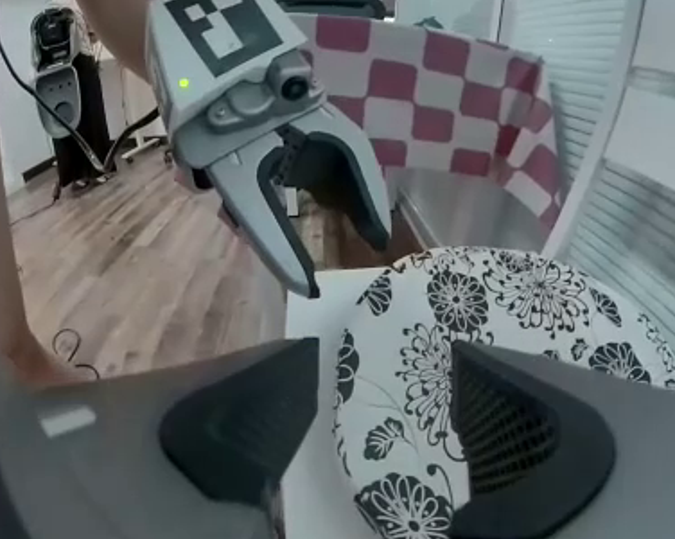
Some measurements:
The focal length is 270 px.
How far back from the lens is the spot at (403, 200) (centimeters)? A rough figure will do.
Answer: 133 cm
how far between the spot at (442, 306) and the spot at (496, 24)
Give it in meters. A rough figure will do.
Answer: 0.70 m
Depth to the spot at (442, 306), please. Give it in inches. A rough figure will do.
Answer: 12 in
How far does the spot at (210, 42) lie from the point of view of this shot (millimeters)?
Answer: 107 mm
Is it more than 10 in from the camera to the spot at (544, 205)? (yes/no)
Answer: yes
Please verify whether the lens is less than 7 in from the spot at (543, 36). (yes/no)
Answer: no
